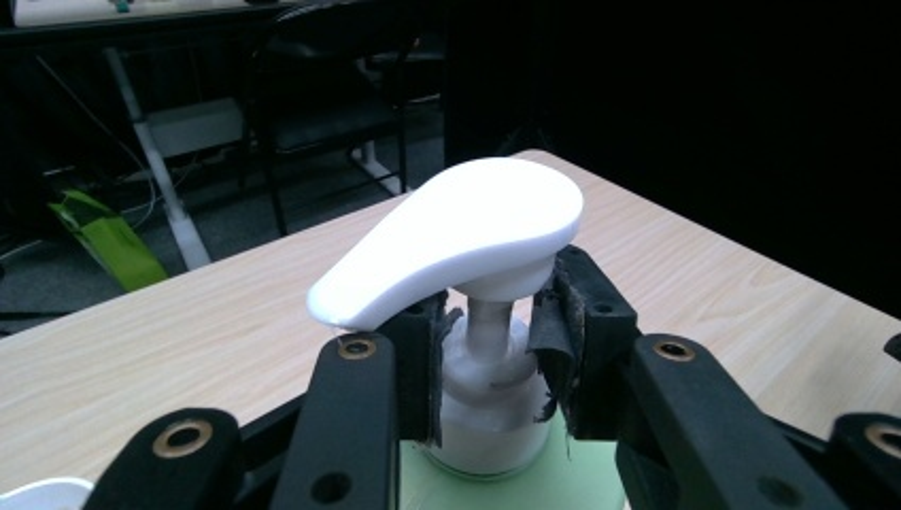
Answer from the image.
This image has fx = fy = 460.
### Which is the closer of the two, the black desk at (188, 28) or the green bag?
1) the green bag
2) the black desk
2) the black desk

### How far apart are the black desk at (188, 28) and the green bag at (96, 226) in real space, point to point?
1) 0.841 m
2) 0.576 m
2) 0.576 m

